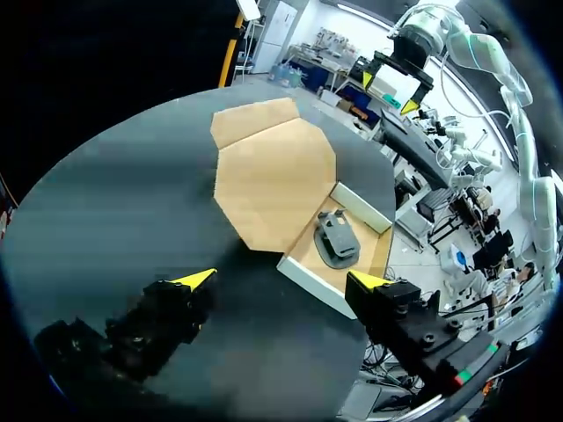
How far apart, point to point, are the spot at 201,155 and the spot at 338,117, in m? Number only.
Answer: 3.44
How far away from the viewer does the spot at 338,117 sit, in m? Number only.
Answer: 3.12
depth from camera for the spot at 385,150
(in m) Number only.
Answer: 1.23
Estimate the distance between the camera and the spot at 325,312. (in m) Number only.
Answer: 0.22
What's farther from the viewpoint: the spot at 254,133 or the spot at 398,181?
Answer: spot at 398,181
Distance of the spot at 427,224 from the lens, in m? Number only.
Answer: 1.45
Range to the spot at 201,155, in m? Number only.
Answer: 0.32
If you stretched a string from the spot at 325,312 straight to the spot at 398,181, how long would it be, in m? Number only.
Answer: 2.17
